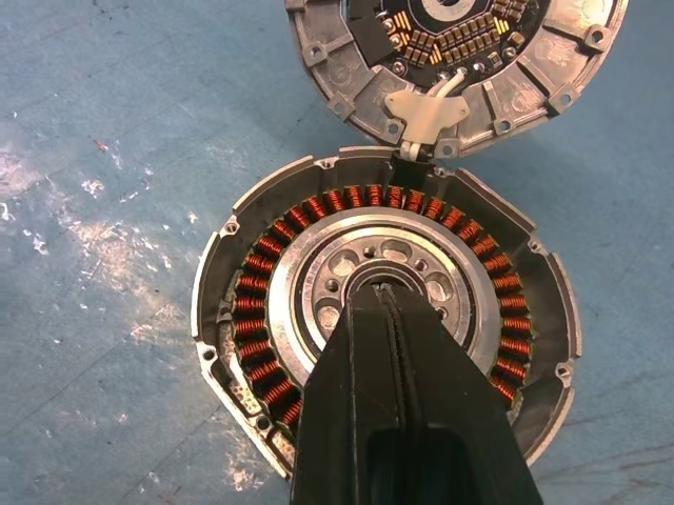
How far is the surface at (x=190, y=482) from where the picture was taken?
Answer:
112 millimeters
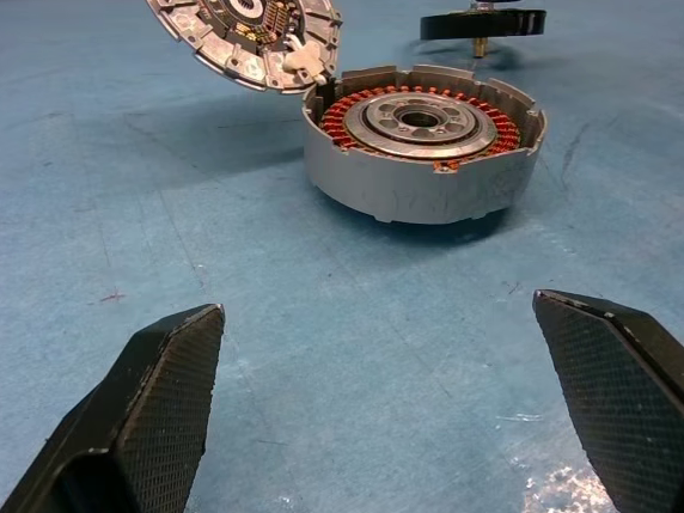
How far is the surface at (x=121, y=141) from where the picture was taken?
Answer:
220 millimeters
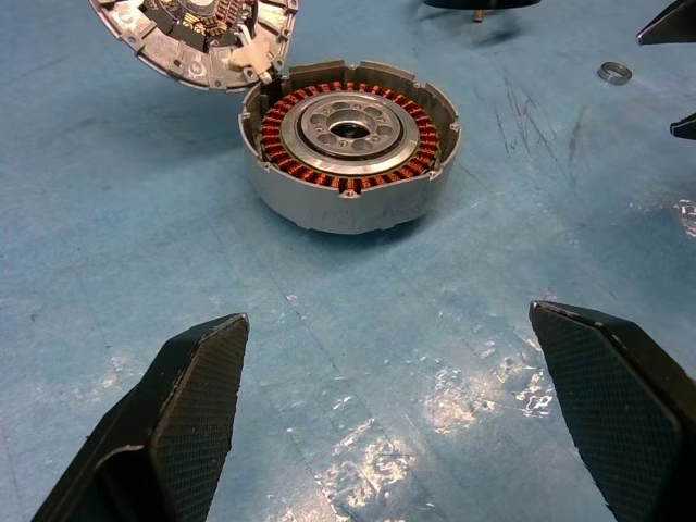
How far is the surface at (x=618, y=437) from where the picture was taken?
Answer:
72 millimeters
